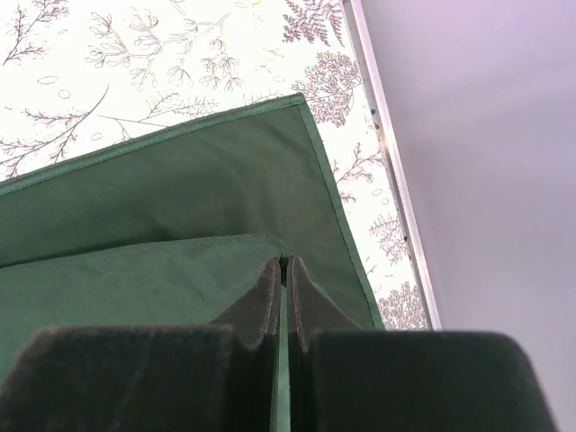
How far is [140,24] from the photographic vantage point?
230 mm

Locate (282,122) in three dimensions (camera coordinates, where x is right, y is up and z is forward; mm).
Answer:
(-5, 73, 266)

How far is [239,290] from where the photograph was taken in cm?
21.9

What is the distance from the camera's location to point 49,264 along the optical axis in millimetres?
209

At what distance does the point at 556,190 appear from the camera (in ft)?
0.748

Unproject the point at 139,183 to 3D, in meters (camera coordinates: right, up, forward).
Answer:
(-0.098, 0.024, 0.231)

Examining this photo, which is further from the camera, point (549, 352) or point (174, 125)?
point (549, 352)

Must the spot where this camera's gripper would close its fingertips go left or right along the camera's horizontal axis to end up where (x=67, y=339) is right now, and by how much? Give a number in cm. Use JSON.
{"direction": "left", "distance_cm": 2.0}

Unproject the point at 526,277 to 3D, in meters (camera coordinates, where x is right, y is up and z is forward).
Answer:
(0.182, -0.044, 0.266)

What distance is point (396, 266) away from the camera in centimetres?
30.7

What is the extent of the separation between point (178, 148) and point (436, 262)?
256mm

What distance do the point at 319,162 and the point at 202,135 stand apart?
9.0cm

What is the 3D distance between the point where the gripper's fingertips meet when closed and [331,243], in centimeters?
14.0

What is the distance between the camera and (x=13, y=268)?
0.203m

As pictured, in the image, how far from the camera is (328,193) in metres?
0.282

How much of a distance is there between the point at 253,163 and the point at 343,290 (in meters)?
0.125

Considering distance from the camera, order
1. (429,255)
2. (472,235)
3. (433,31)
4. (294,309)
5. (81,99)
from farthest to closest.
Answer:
1. (429,255)
2. (472,235)
3. (433,31)
4. (81,99)
5. (294,309)

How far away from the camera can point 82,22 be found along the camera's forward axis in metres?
0.218

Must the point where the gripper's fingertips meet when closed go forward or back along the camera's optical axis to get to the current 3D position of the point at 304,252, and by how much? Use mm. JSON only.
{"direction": "forward", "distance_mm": 126}

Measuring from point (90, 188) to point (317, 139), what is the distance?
16.3 cm

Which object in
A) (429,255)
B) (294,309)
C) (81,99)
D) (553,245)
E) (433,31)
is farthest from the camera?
(429,255)

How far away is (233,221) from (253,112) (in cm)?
8.1

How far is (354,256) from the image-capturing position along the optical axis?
292 millimetres

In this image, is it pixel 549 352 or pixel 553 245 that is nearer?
pixel 553 245

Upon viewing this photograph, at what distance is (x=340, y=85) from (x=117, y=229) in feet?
0.653

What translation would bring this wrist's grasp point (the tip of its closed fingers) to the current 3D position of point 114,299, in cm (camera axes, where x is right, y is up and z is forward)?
(-10.3, -2.9, 6.3)

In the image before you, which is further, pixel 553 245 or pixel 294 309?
pixel 553 245
